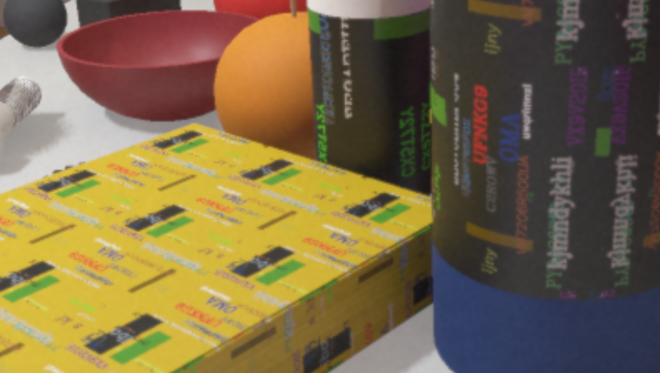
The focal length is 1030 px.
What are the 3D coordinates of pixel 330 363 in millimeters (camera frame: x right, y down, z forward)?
(0, 60, 350)

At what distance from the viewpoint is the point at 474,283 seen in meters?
0.322

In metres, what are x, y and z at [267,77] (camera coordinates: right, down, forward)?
(-0.028, -0.049, 0.467)

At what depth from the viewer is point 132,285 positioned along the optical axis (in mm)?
344

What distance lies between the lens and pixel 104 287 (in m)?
0.344

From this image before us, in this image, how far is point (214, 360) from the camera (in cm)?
30.7

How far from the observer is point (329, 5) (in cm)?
40.2

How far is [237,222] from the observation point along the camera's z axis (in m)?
0.384

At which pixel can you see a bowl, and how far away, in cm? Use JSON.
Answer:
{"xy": [145, 47], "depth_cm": 64.4}

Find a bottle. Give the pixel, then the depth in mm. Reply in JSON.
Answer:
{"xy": [370, 19], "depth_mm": 398}

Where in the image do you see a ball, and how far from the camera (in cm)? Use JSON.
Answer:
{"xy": [35, 15], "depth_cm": 71.4}

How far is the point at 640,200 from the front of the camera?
0.969 feet

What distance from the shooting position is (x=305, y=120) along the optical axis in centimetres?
46.9
